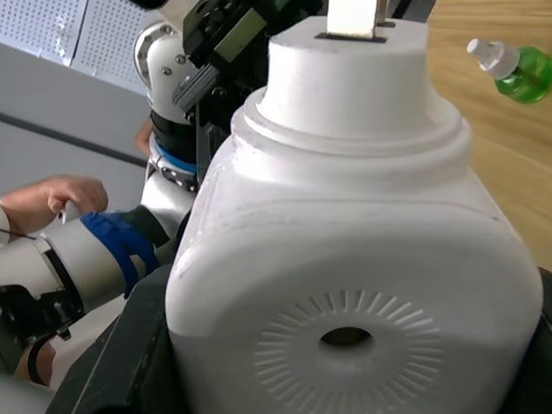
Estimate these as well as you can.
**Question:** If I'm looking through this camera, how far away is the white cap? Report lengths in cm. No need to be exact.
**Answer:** 37

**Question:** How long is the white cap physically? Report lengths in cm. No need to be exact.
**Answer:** 5

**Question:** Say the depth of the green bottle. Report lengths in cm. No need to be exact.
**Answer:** 38

